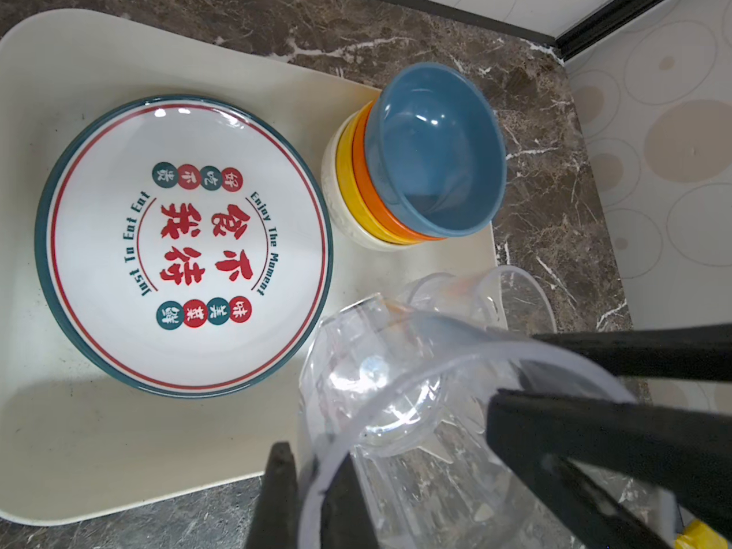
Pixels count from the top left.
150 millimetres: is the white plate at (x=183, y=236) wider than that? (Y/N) Y
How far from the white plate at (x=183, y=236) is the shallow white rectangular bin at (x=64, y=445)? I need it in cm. 14.1 centimetres
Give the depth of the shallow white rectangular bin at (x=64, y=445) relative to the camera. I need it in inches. 9.5 inches
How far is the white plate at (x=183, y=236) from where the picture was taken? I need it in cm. 28.2 centimetres
